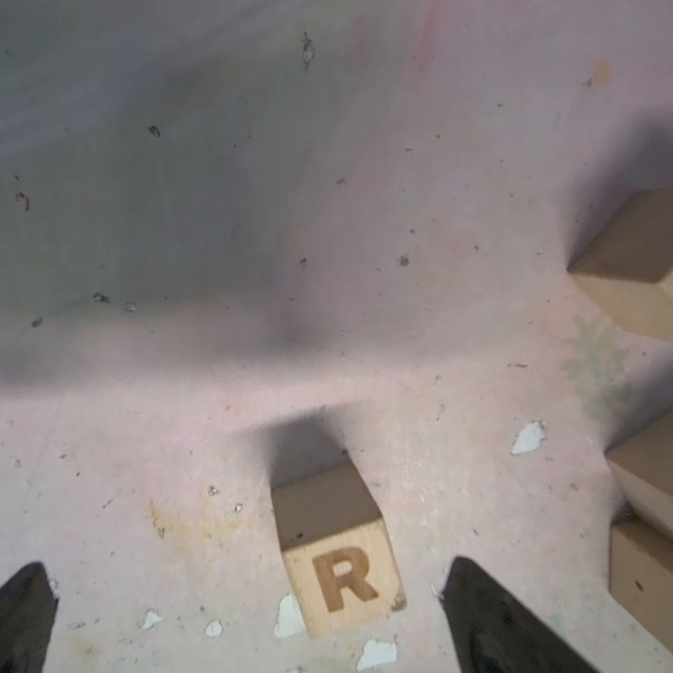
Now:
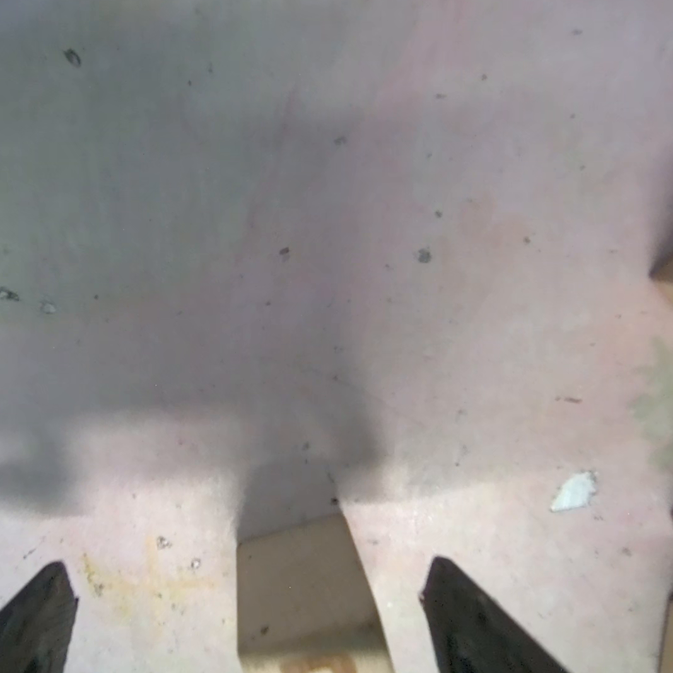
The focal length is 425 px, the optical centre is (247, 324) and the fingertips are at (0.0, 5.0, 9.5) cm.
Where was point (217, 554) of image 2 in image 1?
[255, 499]
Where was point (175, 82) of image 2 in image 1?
[225, 146]
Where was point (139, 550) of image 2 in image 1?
[194, 498]
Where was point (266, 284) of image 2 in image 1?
[290, 285]
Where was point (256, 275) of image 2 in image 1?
[283, 279]
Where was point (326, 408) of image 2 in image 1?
[337, 377]
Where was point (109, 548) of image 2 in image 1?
[171, 496]
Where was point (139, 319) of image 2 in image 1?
[197, 314]
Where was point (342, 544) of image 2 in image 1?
[353, 479]
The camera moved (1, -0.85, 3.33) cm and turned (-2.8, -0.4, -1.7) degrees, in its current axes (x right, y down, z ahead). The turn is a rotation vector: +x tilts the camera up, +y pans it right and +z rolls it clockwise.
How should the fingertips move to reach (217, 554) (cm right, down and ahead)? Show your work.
Match in image 1: (255, 499)
Lens distortion: small
Corrected for the turn = (255, 499) rotated by (2.8, 0.4, 1.7) degrees = (253, 475)
Parallax in y = 475 - 554 = -79 px
Pixels from centre = 475 - 324 = 151 px
Depth = (focal length * move down - pixels from centre * move ahead) / parallax = (425 * (-0.85) - 151 * 3.33) / (-79) = (-361.25 - 502.83) / (-79) = -864.08 / (-79) = 10.9 cm
Right of the camera ~ -0.8 cm
Down from the camera ~ 5.5 cm
Offset = (right, down, depth) - fingertips = (-0.8, 5.5, 10.9) - (0.0, 5.0, 9.5) = (-0.8, 0.5, 1.4) cm
Would the fingertips close on that exact spot? maybe
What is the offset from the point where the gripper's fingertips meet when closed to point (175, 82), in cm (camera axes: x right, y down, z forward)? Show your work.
Match in image 1: (225, 146)
Lens distortion: small
Corrected for the turn = (225, 146) rotated by (2.8, 0.4, 1.7) degrees = (233, 121)
Parallax in x = 233 - 175 = 58 px
Pixels from centre = 233 - 247 = -14 px
Depth = (focal length * move right - pixels from centre * move ahead) / parallax = (425 * 1 - (-14) * 3.33) / 58 = (425 - (-46.62)) / 58 = 471.62 / 58 = 8.1 cm
Right of the camera ~ -1.4 cm
Down from the camera ~ -4.3 cm
Offset = (right, down, depth) - fingertips = (-1.4, -4.3, 8.1) - (0.0, 5.0, 9.5) = (-1.4, -9.3, -1.4) cm
Would the fingertips close on that exact spot? no
